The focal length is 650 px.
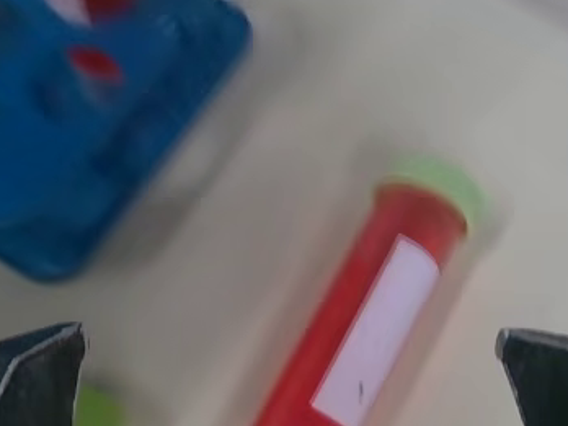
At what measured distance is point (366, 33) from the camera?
10.54 inches

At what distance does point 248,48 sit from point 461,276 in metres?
0.119

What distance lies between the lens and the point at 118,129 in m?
0.203

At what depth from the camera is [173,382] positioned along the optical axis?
0.203 meters

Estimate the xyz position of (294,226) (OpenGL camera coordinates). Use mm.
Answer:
(4, -5, -232)

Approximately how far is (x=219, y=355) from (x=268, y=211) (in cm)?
5.5

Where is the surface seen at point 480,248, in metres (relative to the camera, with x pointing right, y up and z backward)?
(0.070, -0.013, -0.233)

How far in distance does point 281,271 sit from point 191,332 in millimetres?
38

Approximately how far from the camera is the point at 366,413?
187mm

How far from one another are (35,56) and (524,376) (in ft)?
0.574

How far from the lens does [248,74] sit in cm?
25.5

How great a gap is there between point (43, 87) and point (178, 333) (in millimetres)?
90

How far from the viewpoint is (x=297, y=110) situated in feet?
0.825

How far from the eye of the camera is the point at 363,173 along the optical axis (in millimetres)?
243

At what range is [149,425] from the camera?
0.642ft

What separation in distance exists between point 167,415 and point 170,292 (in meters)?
0.042

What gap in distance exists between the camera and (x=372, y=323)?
19.5 cm

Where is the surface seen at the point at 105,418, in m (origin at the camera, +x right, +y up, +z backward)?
(-0.051, -0.059, -0.177)
